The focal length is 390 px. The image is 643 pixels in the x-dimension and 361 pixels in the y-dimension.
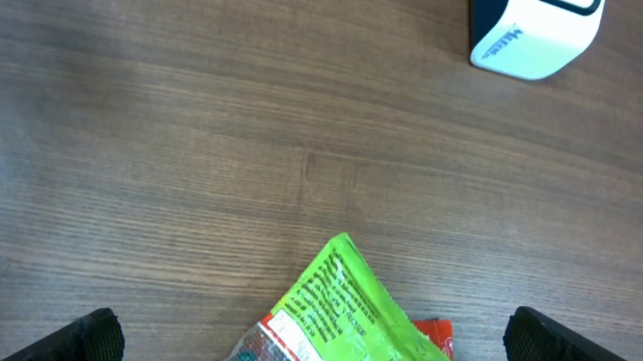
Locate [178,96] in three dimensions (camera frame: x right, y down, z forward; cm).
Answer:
(-9.3, -5.5, 25.3)

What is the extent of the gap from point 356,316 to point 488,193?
0.160 meters

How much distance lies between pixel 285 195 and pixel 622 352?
31.7 cm

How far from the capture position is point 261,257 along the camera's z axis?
246mm

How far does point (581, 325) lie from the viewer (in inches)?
12.46

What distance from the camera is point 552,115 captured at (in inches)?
14.19

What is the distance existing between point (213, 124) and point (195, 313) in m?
0.119

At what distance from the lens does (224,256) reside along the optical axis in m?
0.239

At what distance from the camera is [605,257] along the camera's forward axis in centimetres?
34.2

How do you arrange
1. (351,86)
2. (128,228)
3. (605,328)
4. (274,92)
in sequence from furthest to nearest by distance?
(605,328)
(351,86)
(274,92)
(128,228)

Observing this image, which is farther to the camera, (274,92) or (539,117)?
(539,117)

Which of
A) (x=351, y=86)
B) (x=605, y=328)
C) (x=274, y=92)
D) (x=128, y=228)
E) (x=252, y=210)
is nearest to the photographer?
(x=128, y=228)

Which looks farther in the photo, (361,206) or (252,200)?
(361,206)

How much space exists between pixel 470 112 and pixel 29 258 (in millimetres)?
325

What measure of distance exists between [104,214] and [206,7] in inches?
6.16

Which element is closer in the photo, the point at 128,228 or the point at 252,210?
the point at 128,228

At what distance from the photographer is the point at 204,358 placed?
0.222m

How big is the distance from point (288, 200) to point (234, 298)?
7.1cm

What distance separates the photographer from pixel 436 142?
12.23 inches

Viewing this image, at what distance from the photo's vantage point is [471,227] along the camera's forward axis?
0.994 feet

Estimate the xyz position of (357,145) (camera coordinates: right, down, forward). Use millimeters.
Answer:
(27, -26, 287)

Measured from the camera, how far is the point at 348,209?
0.895ft

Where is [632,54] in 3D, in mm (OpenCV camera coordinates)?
(334, -135, 420)
